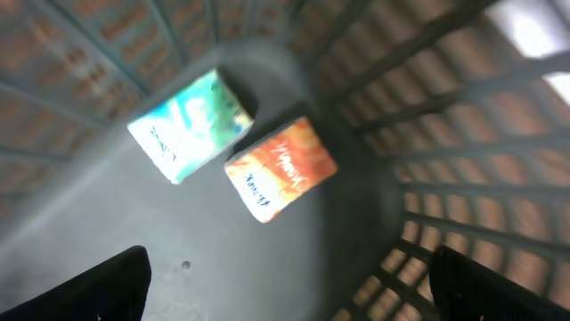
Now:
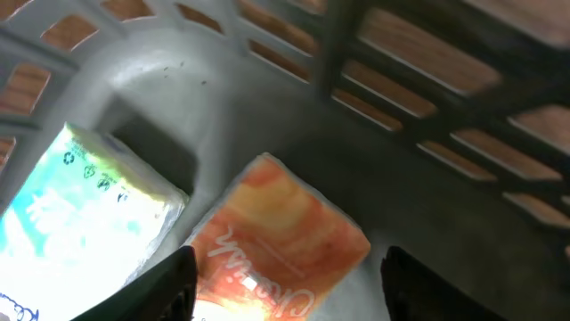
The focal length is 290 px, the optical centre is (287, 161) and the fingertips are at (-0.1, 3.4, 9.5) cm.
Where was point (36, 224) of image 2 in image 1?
[189, 112]
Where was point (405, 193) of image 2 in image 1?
[350, 157]
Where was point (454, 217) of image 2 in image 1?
[368, 174]
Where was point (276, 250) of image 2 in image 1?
[301, 156]
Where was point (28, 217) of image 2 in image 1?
[185, 107]
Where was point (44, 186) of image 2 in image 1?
[198, 95]
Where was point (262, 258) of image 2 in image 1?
[295, 158]
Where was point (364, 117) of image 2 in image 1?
[345, 117]
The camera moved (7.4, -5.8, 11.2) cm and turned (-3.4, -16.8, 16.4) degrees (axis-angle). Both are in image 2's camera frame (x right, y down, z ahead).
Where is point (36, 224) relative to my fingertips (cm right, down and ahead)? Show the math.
In image 1: (189, 112)
Lens distortion: small
Corrected for the turn = (189, 112) rotated by (3.4, 16.8, -16.4) degrees = (264, 114)
Shift in x = 264 − 36 = 228 px
Pixels from centre = 264 − 287 = -23 px
Depth = (focal length × move right − pixels from centre × move ahead) / shift = (290 × 7.4 − (-23) × 11.2) / 228 = (2146 − (-257.6)) / 228 = 2403.6 / 228 = 10.5 cm
Right of the camera = (x − centre x) × depth / focal length = (36 − 287) × 10.5 / 290 = -9.1 cm
Down from the camera = (y − centre y) × depth / focal length = (224 − 161) × 10.5 / 290 = 2.3 cm
From the fingertips = (right, down, depth) − fingertips = (-9.1, 2.3, 10.5) − (-0.1, 3.4, 9.5) = (-9.0, -1.1, 1.0) cm
Would closing now pinch that exact spot? no
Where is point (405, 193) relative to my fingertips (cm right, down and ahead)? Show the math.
In image 1: (350, 157)
Lens distortion: small
Corrected for the turn = (350, 157) rotated by (3.4, 16.8, -16.4) degrees = (440, 105)
Shift in y = 105 − 193 = -88 px
Pixels from centre = 105 − 161 = -56 px
Depth = (focal length × move down − pixels from centre × move ahead) / shift = (290 × (-5.8) − (-56) × 11.2) / (-88) = (-1682 − (-627.2)) / (-88) = -1054.8 / (-88) = 12.0 cm
Right of the camera = (x − centre x) × depth / focal length = (405 − 287) × 12.0 / 290 = 4.9 cm
Down from the camera = (y − centre y) × depth / focal length = (193 − 161) × 12.0 / 290 = 1.3 cm
From the fingertips = (right, down, depth) − fingertips = (4.9, 1.3, 12.0) − (-0.1, 3.4, 9.5) = (5.0, -2.1, 2.5) cm
Would closing now pinch that exact spot? no
